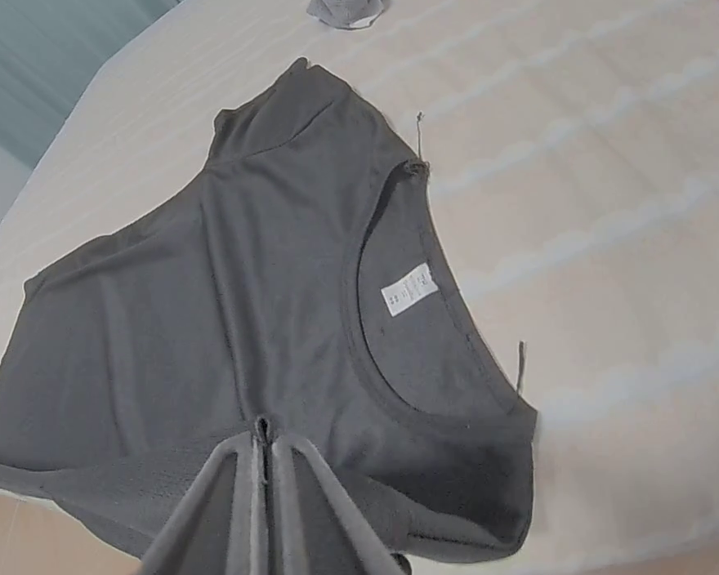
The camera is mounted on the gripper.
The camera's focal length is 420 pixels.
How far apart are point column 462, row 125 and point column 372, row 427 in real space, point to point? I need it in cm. around 21.2cm
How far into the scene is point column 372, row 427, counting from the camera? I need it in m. around 0.220m
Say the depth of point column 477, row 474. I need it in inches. around 7.3in
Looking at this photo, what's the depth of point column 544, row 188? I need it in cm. around 24.3cm
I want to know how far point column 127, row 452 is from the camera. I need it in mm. around 279mm
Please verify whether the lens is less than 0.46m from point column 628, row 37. yes
